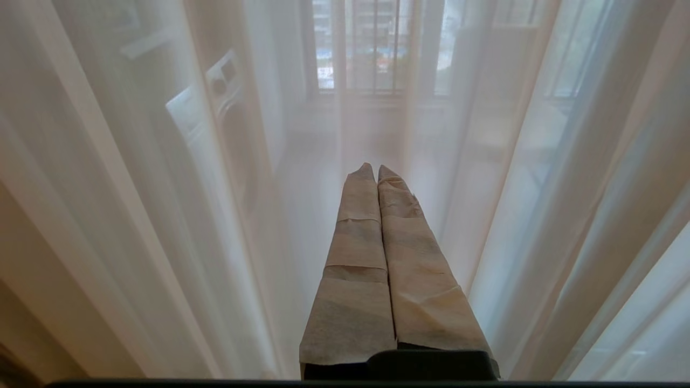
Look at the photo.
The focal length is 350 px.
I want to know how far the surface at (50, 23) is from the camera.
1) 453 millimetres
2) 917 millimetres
1) 453 millimetres
